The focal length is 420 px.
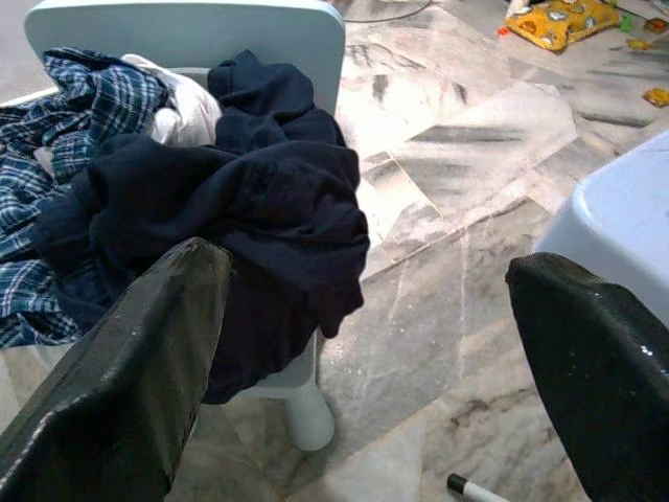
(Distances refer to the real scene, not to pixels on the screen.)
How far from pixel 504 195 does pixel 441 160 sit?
8.01 inches

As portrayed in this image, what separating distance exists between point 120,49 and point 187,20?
3.54 inches

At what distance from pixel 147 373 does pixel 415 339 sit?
889 millimetres

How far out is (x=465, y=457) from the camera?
77.4 cm

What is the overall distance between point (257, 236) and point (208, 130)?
0.412ft

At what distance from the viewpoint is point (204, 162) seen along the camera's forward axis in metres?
0.30

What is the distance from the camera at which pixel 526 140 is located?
4.239 ft

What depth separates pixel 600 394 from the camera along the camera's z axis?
2.69 inches

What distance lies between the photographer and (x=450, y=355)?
0.89m

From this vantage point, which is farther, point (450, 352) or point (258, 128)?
point (450, 352)

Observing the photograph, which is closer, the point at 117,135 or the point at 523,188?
the point at 117,135

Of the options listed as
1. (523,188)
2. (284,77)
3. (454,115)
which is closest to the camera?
(284,77)

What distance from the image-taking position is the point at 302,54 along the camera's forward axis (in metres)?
0.50

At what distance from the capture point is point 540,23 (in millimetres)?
1606

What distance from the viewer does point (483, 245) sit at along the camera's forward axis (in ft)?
3.47

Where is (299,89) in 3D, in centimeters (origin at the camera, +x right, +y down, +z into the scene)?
(-3.3, -16.3, 43.9)

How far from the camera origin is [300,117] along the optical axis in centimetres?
40.7

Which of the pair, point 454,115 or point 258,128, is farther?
point 454,115

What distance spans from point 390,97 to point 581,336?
1.45 metres

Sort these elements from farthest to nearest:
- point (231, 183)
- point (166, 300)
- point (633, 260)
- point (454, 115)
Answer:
point (454, 115)
point (231, 183)
point (633, 260)
point (166, 300)

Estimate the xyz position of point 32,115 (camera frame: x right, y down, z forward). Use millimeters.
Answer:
(-258, -115, 371)

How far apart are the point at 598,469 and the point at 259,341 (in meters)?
0.28

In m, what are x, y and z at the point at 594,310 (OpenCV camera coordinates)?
(0.043, 0.010, 0.070)
